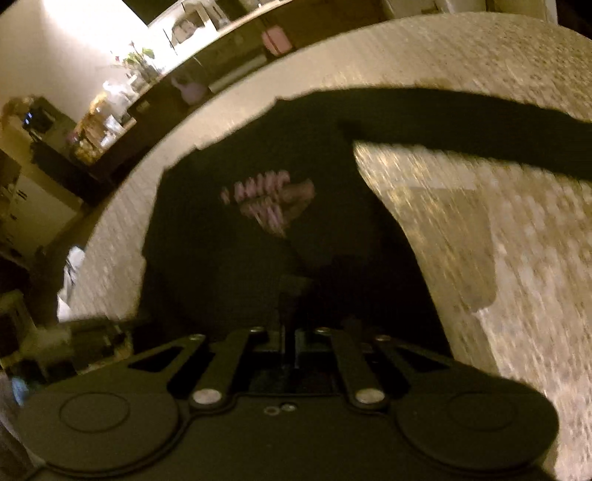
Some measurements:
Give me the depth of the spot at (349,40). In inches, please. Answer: 15.6 inches.
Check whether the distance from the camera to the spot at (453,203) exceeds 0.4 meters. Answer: No.
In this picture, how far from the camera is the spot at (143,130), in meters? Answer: 1.586 meters.
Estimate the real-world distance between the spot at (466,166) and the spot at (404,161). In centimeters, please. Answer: 5.8 centimeters.
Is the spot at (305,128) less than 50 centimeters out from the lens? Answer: Yes.
